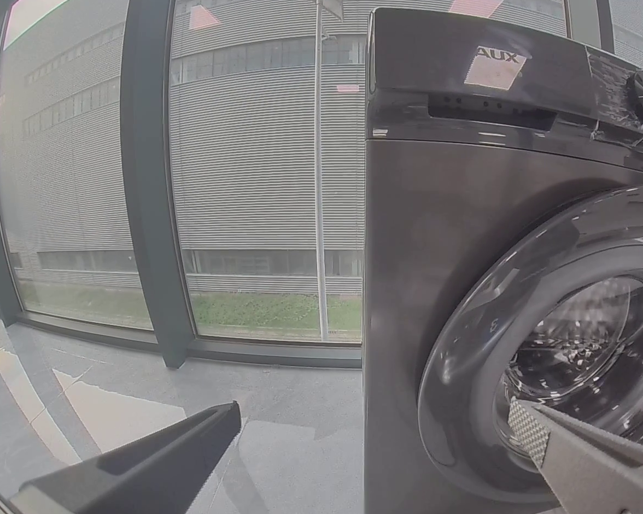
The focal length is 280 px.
### Pick the nearer of pixel (349, 259) and pixel (371, 41).
Of pixel (371, 41) and pixel (349, 259), the one nearer the lens is pixel (371, 41).

### Guess how far pixel (469, 322) is from the lens. (in meters)
The depth at pixel (469, 322) is 0.230 m.

### depth check: pixel (286, 377) vs pixel (335, 117), which is farther
Given pixel (286, 377) and pixel (335, 117), the farther one from the lens is pixel (286, 377).

